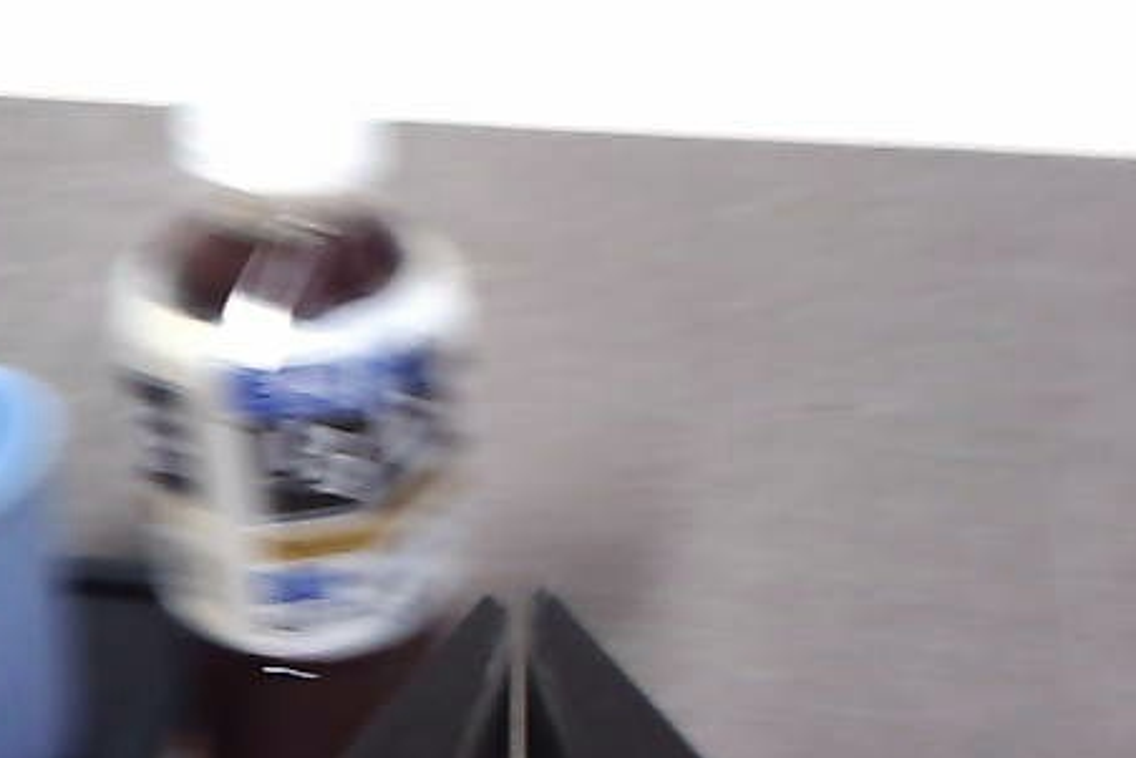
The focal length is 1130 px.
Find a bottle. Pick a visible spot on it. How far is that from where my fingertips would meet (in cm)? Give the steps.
Where the fingertips would meet: at (520, 632), depth ≈ 12.3 cm
Bottle: at (293, 323), depth ≈ 19.3 cm
Ahead = object depth - fingertip depth = 19.3 - 12.3 = 7.0 cm
Right of the fingertips ≈ -3.8 cm
Down from the fingertips ≈ -3.6 cm
Total distance = sqrt(ahead^2 + right^2 + down^2) = sqrt(7.0^2 + (-3.8)^2 + (-3.6)^2) = 8.7 cm
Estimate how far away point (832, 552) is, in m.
0.40
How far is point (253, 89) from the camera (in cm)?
19.4
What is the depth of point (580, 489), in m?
0.43
